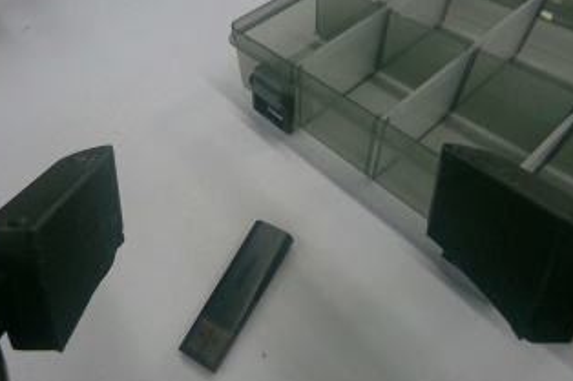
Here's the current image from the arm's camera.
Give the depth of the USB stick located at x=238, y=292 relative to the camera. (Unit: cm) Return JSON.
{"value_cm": 15.3}
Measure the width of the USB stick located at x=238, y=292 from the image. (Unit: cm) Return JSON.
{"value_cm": 1.7}
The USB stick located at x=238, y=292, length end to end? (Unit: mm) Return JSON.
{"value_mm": 59}
